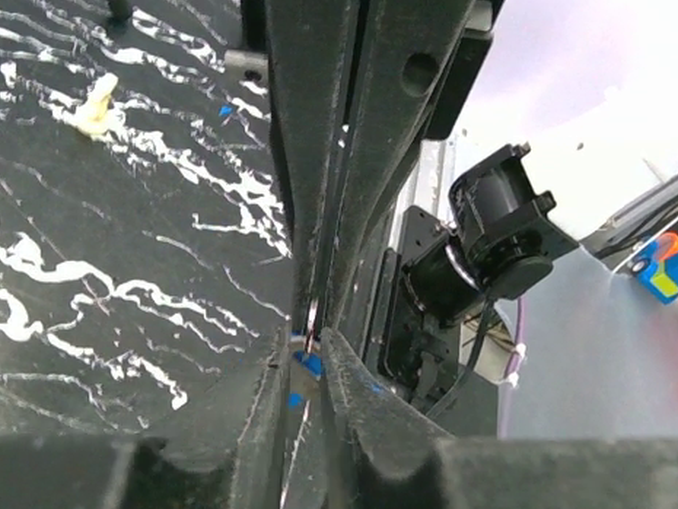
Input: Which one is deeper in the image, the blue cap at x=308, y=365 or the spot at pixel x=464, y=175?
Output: the spot at pixel x=464, y=175
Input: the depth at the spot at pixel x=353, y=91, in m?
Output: about 0.137 m
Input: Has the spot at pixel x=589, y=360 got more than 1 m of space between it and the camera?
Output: no
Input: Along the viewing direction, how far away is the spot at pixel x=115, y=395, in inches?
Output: about 12.3 in
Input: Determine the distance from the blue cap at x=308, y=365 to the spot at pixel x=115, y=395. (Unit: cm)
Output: about 19.9 cm
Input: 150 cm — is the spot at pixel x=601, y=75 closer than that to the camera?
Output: yes
